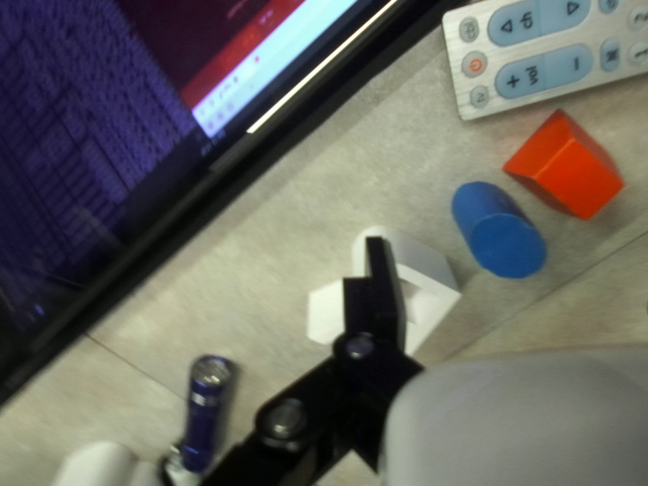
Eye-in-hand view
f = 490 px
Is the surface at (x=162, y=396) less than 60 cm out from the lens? yes
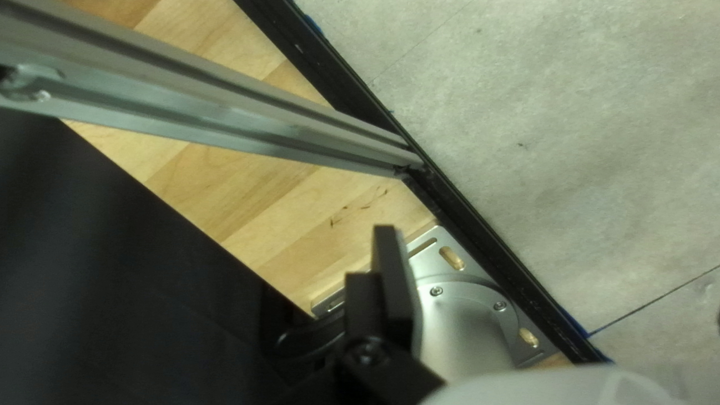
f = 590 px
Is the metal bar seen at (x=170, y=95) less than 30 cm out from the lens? yes
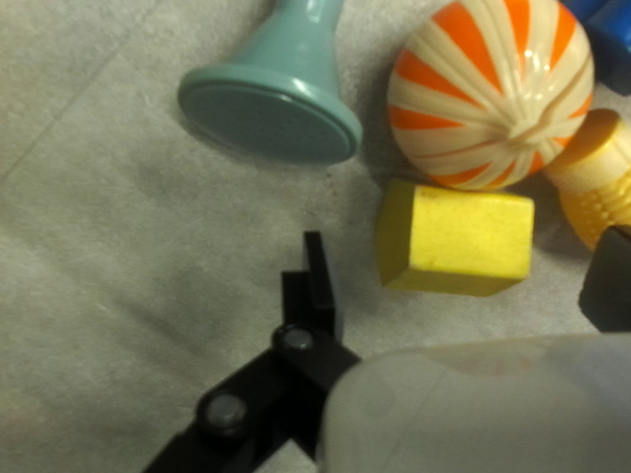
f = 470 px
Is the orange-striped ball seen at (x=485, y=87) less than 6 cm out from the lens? no
